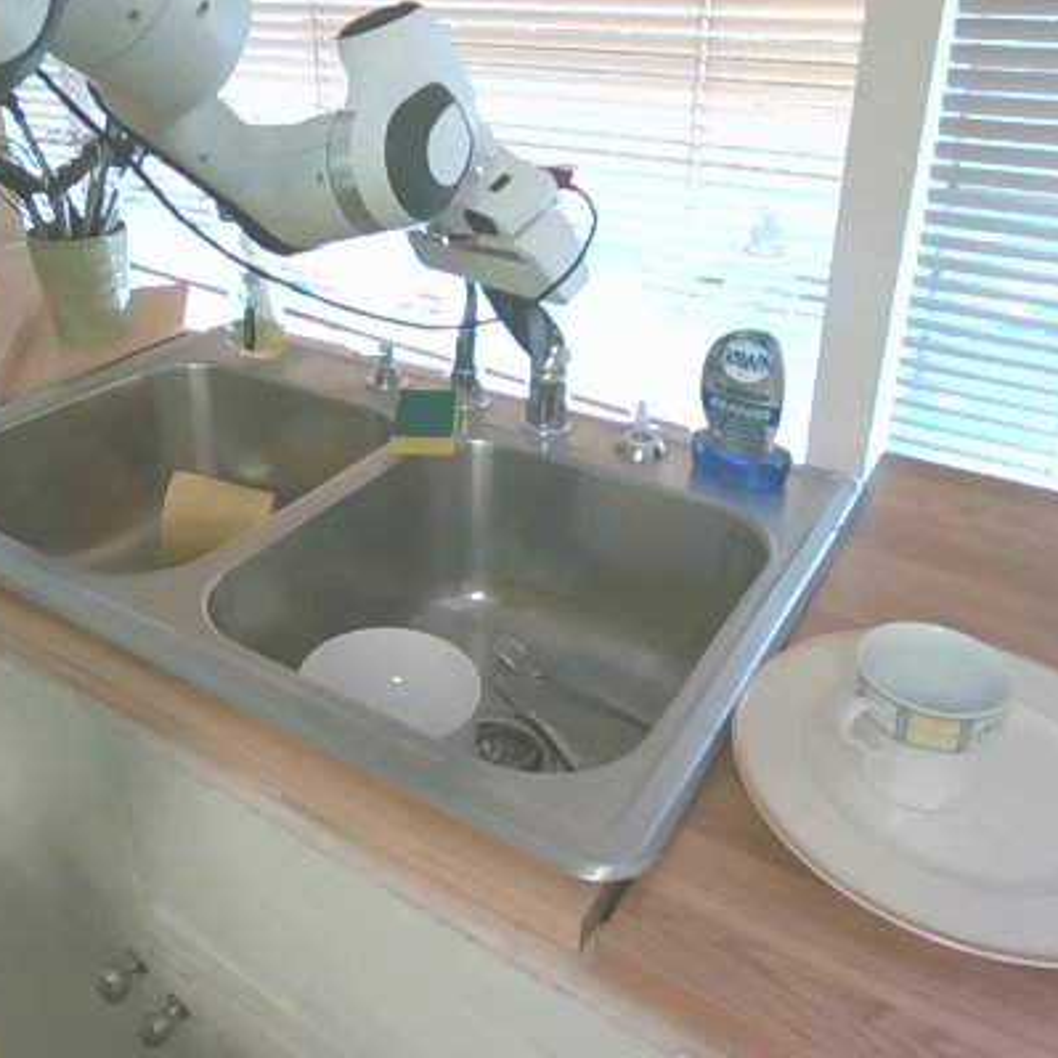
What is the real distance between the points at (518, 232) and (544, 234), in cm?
2.2
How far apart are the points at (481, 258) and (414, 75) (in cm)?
18.7
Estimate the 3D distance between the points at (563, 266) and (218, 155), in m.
0.280
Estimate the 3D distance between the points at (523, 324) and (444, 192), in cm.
22.6
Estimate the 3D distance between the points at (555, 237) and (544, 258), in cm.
1.9
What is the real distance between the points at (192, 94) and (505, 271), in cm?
35.6
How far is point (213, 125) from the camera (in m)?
0.702
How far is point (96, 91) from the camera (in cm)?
62.7
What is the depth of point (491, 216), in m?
0.800
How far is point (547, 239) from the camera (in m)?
0.811
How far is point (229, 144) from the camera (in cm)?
72.0
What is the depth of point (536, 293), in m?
0.855
